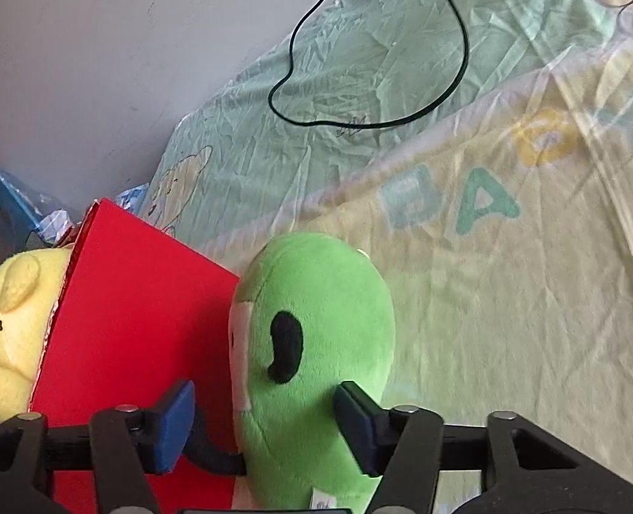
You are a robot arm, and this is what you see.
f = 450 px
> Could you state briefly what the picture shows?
The picture shows a gripper positioned around a green plush toy beside a red box-like object on a wrinkled, patterned sheet.
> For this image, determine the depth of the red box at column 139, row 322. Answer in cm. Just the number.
22.6
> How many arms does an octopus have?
Eight arms
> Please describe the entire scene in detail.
A green plush toy lies between the dark jaws of a gripper, beside a red box-like object with part of a yellow plush toy visible at the left edge. Beneath them is a wrinkled, pale green and beige sheet printed with letters and a cartoon animal. A black cable loops across the sheet near a plain, light-coloured wall.
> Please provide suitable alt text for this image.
Gripper jaws around a green plush toy on a printed sheet.
